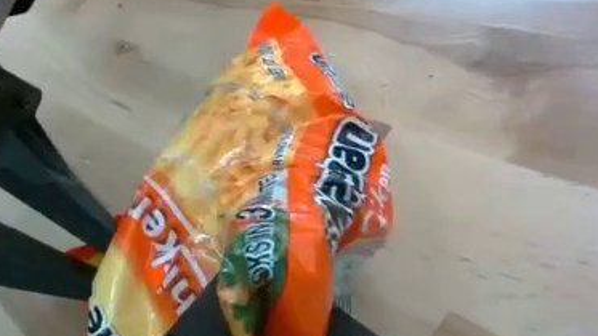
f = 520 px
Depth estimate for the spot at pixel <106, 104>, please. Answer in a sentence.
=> Seen from the camera, the spot at pixel <106, 104> lies at a depth of 9.8 inches.
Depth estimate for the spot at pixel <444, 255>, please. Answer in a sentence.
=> Seen from the camera, the spot at pixel <444, 255> lies at a depth of 5.8 inches.
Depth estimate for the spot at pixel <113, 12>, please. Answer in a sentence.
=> Seen from the camera, the spot at pixel <113, 12> lies at a depth of 11.6 inches.
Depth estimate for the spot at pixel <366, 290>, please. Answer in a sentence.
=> Seen from the camera, the spot at pixel <366, 290> lies at a depth of 5.9 inches.
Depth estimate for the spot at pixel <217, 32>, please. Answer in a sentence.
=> Seen from the camera, the spot at pixel <217, 32> lies at a depth of 9.5 inches.
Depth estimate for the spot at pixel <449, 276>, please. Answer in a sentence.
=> Seen from the camera, the spot at pixel <449, 276> lies at a depth of 5.6 inches.
